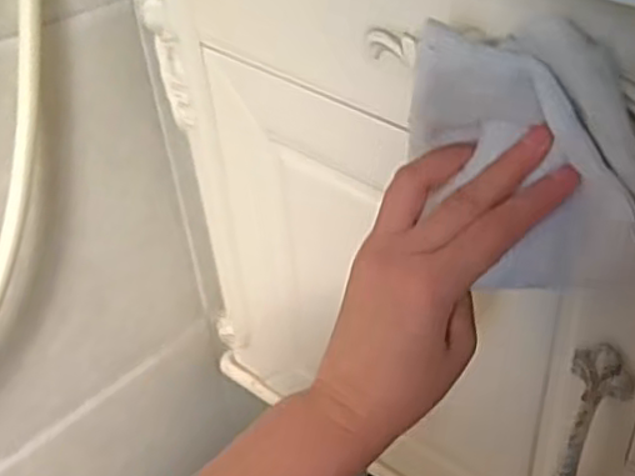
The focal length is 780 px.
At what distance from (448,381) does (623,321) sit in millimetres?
105

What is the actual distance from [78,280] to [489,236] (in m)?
0.39

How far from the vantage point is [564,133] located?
31.2 centimetres

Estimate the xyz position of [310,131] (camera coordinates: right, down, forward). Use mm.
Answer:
(-1, -70, 534)

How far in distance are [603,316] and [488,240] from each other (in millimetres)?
105

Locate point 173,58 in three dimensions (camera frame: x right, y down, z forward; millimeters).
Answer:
(-92, -121, 562)

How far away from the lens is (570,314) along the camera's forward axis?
0.41m

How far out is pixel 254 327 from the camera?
695mm

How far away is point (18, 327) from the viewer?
608 millimetres

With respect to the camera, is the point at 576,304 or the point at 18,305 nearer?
the point at 576,304

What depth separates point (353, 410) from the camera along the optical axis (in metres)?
0.34

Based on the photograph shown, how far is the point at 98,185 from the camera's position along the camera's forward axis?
0.60m

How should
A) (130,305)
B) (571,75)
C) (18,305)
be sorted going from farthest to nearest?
(130,305)
(18,305)
(571,75)

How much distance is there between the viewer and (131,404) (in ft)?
2.43

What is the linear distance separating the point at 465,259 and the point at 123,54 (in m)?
0.35

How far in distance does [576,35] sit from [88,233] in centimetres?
42.3

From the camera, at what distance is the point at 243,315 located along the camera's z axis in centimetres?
69.8

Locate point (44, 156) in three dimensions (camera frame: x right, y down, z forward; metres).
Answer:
(-0.177, -0.053, 0.572)

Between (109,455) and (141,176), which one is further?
(109,455)

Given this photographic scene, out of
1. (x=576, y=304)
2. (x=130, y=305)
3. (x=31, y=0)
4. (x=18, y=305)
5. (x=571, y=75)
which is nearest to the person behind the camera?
(x=571, y=75)

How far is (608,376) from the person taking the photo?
39.8 cm

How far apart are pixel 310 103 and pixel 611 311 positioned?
248 mm

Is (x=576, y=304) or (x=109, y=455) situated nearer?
(x=576, y=304)
